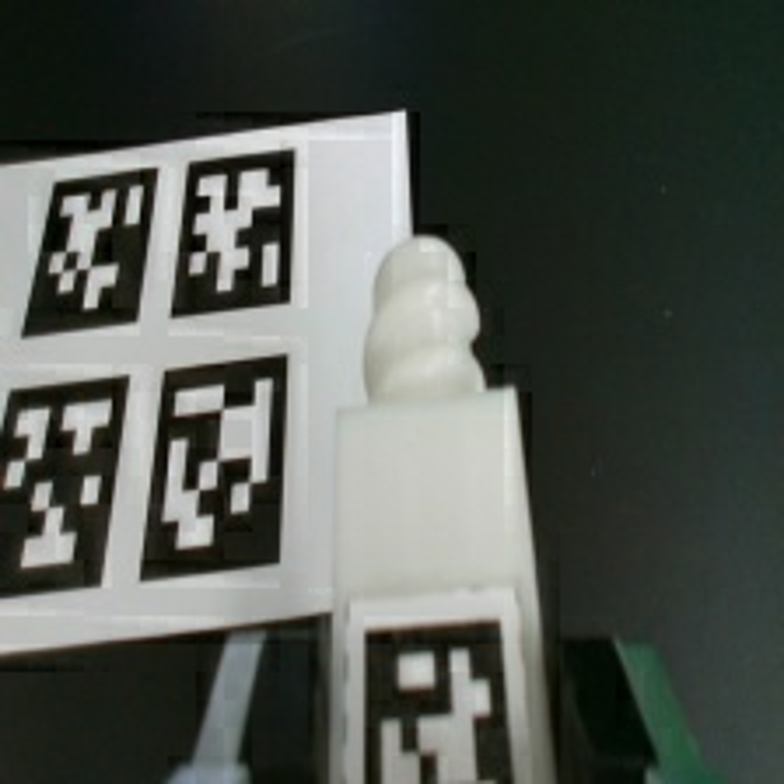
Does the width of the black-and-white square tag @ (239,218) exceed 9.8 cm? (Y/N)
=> N
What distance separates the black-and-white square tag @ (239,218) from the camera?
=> about 232 mm
